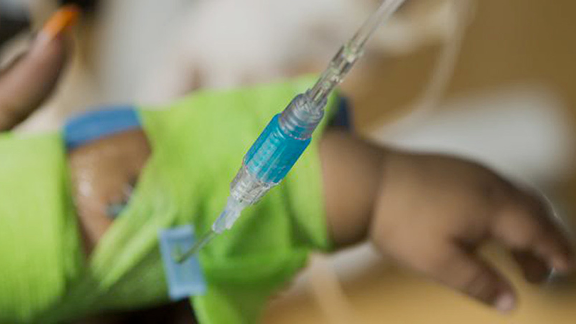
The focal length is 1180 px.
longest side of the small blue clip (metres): 0.018
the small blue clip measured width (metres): 0.009
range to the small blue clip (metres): 0.302
